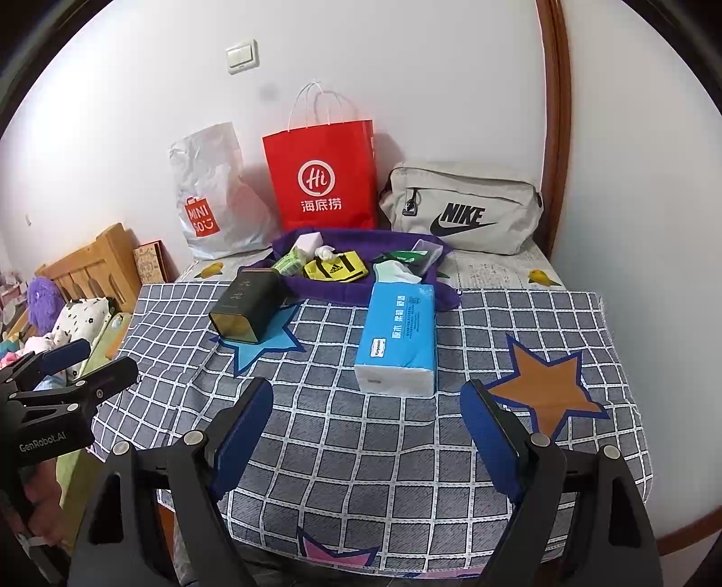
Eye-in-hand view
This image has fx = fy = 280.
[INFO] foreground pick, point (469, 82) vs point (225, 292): Point (225, 292).
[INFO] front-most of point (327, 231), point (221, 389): Point (221, 389).
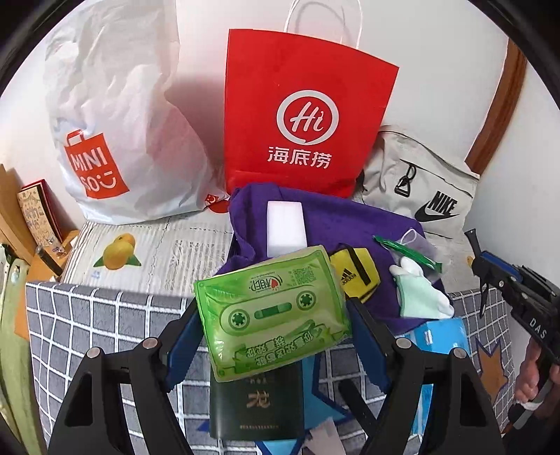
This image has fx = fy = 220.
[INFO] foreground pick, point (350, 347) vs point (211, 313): Point (211, 313).
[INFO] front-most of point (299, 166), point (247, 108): Point (247, 108).
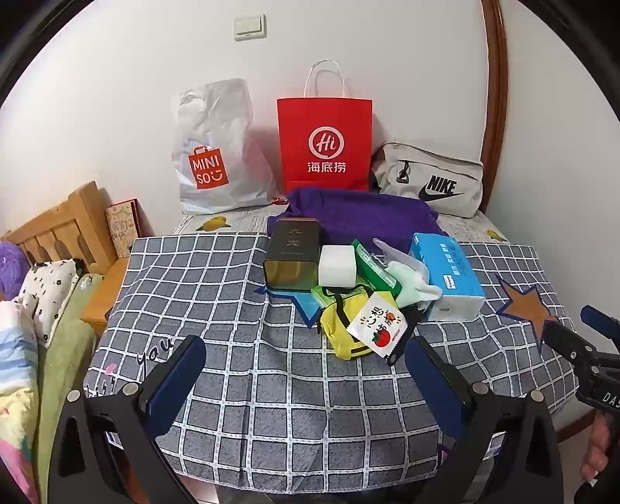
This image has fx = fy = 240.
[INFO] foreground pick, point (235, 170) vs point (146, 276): Point (146, 276).
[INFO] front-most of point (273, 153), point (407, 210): Point (407, 210).
